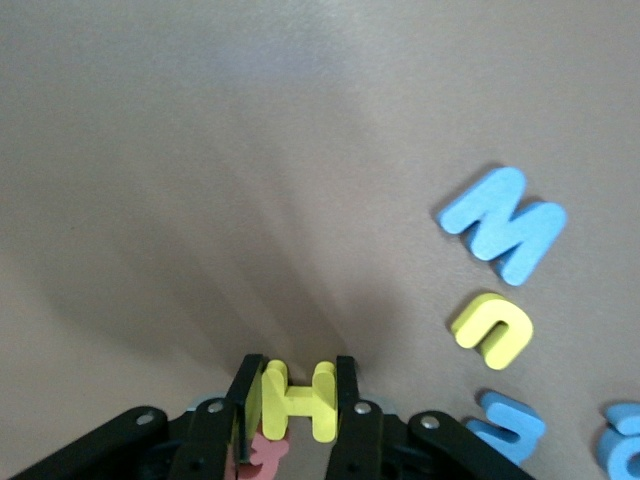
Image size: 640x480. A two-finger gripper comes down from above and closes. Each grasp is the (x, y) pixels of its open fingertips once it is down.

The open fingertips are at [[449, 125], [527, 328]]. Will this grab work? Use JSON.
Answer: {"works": false, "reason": "blocked"}

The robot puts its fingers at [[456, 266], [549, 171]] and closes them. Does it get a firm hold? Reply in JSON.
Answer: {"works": true}

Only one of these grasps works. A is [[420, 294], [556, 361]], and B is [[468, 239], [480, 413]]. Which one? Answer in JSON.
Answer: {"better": "A", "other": "blocked"}

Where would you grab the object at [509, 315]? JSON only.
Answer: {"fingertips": [[443, 291], [538, 359]]}

